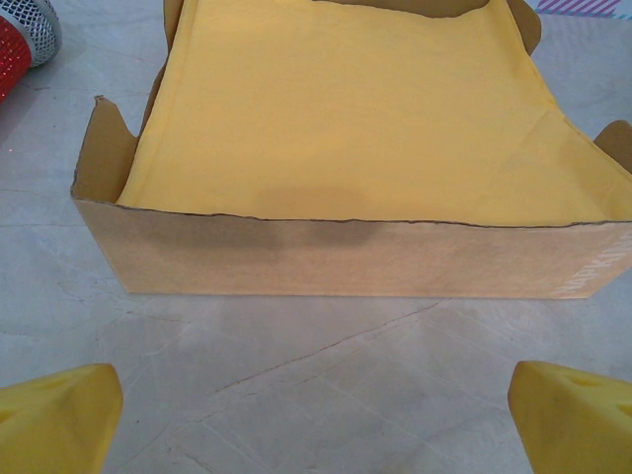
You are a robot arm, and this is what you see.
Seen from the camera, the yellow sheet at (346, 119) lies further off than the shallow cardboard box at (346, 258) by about 5.7 cm.
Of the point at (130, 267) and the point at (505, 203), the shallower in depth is the point at (130, 267).
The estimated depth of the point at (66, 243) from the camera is 16.9 cm.
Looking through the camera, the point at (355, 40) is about 23.7 cm away.
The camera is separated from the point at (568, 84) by 29.4 cm.
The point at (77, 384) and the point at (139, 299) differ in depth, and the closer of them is the point at (77, 384).
